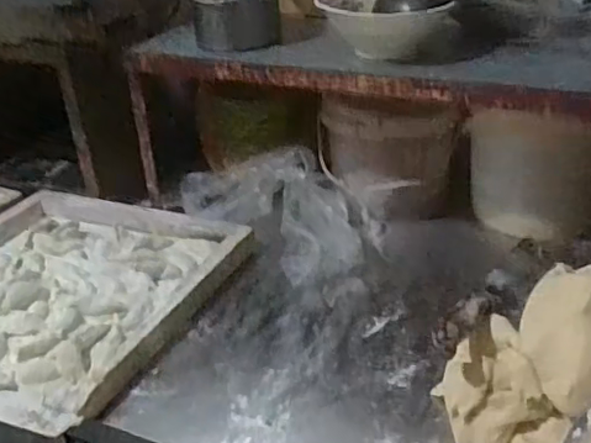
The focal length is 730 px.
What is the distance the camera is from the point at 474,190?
1219mm

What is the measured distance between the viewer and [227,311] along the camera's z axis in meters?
1.077

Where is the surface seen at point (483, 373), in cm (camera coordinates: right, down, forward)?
(19.5, 15.7, 76.0)

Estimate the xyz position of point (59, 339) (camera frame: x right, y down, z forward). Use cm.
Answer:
(-32.2, 16.2, 101.5)

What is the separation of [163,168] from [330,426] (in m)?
0.628

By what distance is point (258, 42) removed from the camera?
1.128 meters

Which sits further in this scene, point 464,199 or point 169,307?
point 464,199

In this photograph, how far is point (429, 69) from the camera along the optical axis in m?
1.043

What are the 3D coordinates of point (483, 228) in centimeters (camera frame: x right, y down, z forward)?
(30.2, 1.2, 117.4)

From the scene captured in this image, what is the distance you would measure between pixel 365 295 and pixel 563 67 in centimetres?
42.7

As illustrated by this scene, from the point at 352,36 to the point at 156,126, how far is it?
415mm

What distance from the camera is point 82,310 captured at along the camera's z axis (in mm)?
1066

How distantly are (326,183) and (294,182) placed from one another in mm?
62

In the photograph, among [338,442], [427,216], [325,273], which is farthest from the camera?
[427,216]

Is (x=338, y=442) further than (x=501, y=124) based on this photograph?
No

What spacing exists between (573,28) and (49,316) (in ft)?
2.748

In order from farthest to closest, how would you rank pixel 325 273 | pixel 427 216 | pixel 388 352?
pixel 427 216 → pixel 325 273 → pixel 388 352

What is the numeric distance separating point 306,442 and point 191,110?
0.706 metres

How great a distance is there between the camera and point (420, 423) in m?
0.847

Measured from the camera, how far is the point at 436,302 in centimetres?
102.4

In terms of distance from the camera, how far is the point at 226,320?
1.058m

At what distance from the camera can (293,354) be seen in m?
0.971

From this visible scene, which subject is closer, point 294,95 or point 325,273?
point 325,273
